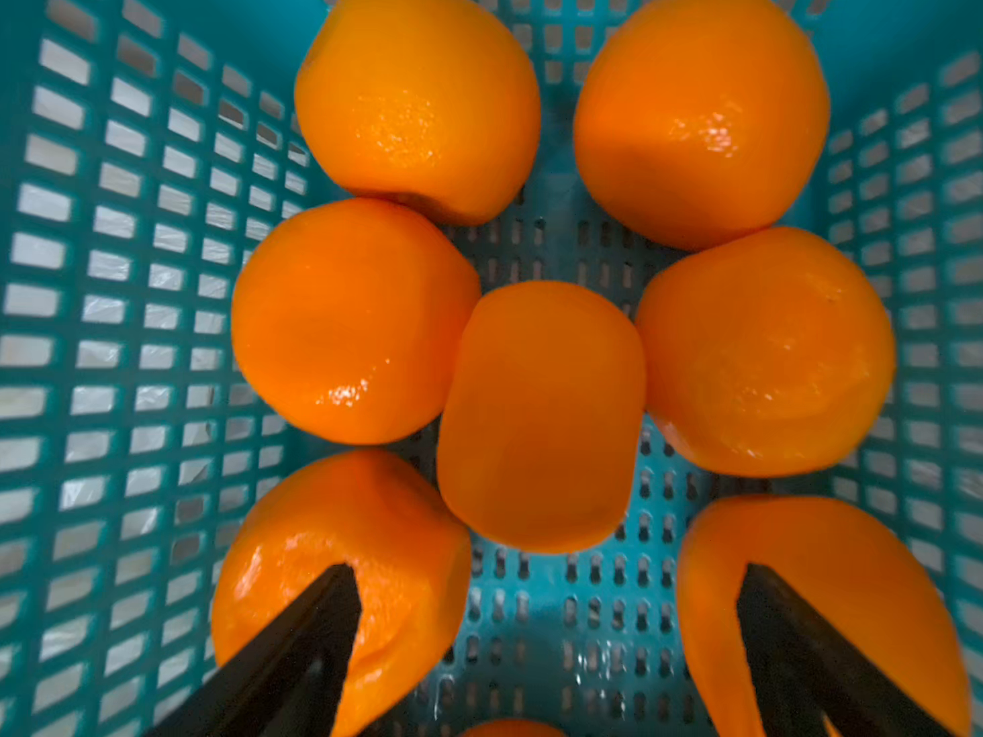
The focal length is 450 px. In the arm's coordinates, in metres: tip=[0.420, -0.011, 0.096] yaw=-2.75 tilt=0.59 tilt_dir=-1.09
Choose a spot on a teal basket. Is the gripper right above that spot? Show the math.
Teal basket: pixel (107, 162)
Spot straight below the gripper: (552, 559)
Error right in the picture: about -0.110 m
Error up in the picture: about 0.090 m
Picture right, in the arm's axes = (cos(yaw), sin(yaw)) = (cos(-2.75), sin(-2.75)) = (-0.924, -0.382)
Picture up, in the arm's axes = (-sin(yaw), cos(yaw)) = (0.382, -0.924)
Move = error right * picture right + error up * picture up = -0.110 * (-0.924, -0.382) + 0.090 * (0.382, -0.924) = (0.136, -0.041) m
New position = tip + move = (0.420, -0.011) + (0.136, -0.041) = (0.556, -0.052) m
Distance to move = sqrt(0.136^2 + (-0.041)^2) = 0.142 m
Lined up (within 0.02 m)? 0.142 >= 0.02, so no
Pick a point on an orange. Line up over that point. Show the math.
Orange: pixel (702, 117)
Spot straight below the gripper: (552, 559)
Error right in the picture: about 0.039 m
Error up in the picture: about 0.104 m
Picture right, in the arm's axes = (cos(yaw), sin(yaw)) = (cos(-2.75), sin(-2.75)) = (-0.924, -0.382)
Picture up, in the arm's axes = (-sin(yaw), cos(yaw)) = (0.382, -0.924)
Move = error right * picture right + error up * picture up = 0.039 * (-0.924, -0.382) + 0.104 * (0.382, -0.924) = (0.004, -0.111) m
New position = tip + move = (0.420, -0.011) + (0.004, -0.111) = (0.424, -0.122) m
Distance to move = sqrt(0.004^2 + (-0.111)^2) = 0.111 m
Lined up before moving (within 0.02 m)? 0.111 >= 0.02, so no
